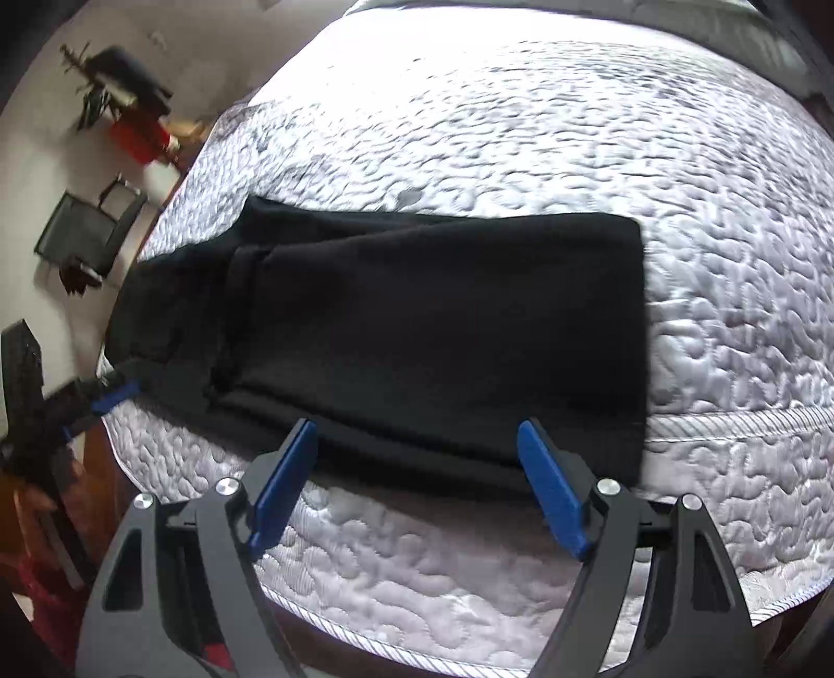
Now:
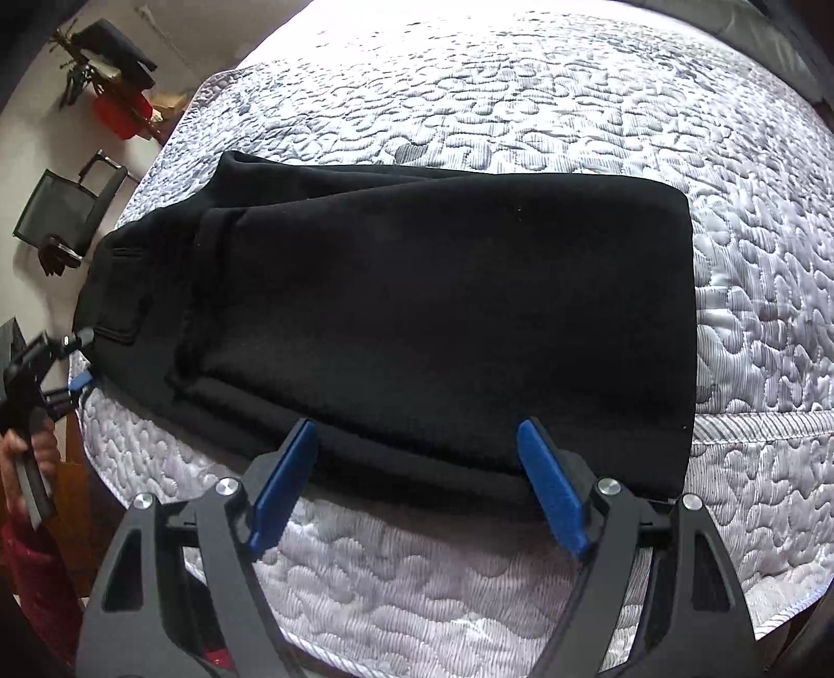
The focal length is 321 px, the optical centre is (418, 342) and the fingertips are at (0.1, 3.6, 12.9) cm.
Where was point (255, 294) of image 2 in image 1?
[280, 323]
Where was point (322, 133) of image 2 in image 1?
[335, 176]
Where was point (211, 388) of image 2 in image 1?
[243, 399]
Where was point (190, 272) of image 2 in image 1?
[221, 302]
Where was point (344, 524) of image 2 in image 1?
[353, 508]
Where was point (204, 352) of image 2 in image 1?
[236, 369]
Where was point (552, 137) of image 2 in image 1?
[531, 177]
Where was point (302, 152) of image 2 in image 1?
[317, 194]
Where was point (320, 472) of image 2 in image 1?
[333, 465]
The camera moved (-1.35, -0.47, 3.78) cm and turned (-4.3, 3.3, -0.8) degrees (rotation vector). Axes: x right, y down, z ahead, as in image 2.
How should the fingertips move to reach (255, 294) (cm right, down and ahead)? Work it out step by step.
Match in image 1: (280, 323)
Lens distortion: too large to triangulate
Estimated depth: about 17.1 cm
Right of the camera: about -9.7 cm
Down from the camera: about -2.9 cm
Offset = (right, down, depth) - fingertips = (-9.7, -2.9, 17.1) - (0.1, 3.6, 12.9) = (-9.8, -6.5, 4.2) cm
Between the fingers? no
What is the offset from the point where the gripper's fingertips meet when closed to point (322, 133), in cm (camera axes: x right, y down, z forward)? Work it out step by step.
Match in image 1: (335, 176)
Lens distortion: too large to triangulate
Estimated depth: about 23.6 cm
Right of the camera: about -8.7 cm
Down from the camera: about -19.0 cm
Offset = (right, down, depth) - fingertips = (-8.7, -19.0, 23.6) - (0.1, 3.6, 12.9) = (-8.8, -22.6, 10.7) cm
Between the fingers? no
